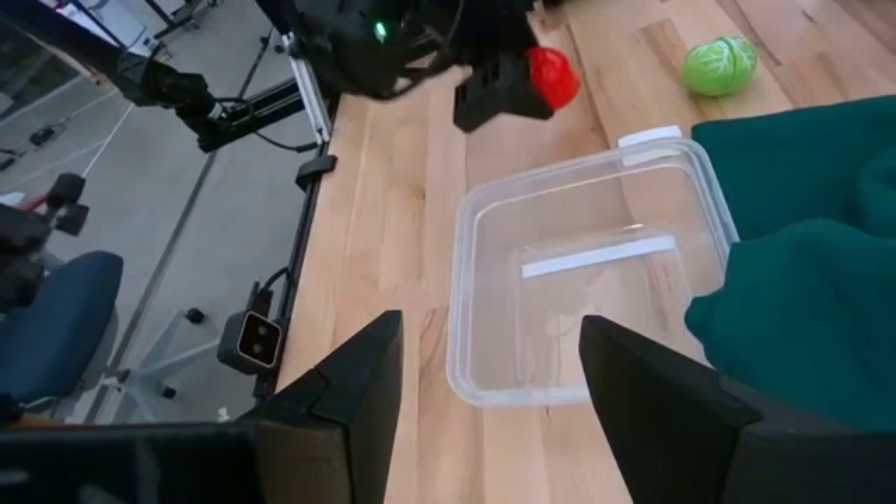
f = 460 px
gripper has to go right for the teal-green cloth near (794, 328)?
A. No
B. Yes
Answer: B. Yes
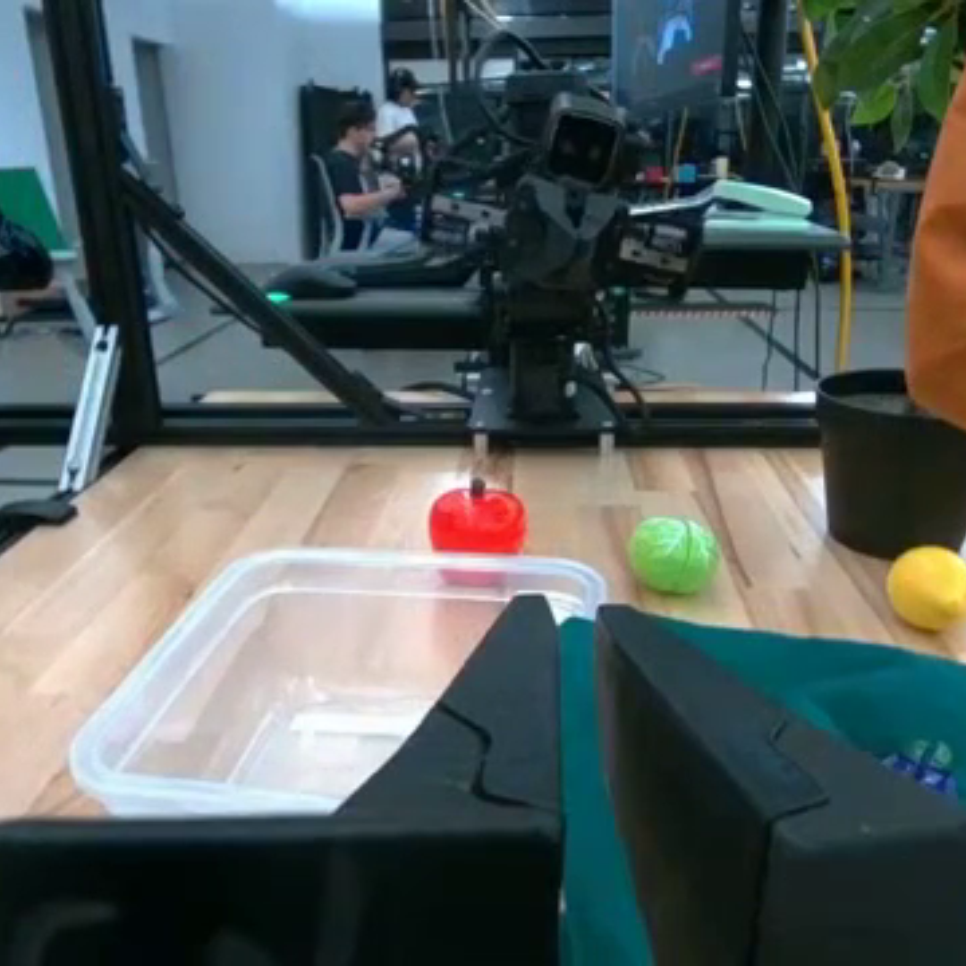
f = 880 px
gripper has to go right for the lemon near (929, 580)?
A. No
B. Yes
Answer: B. Yes
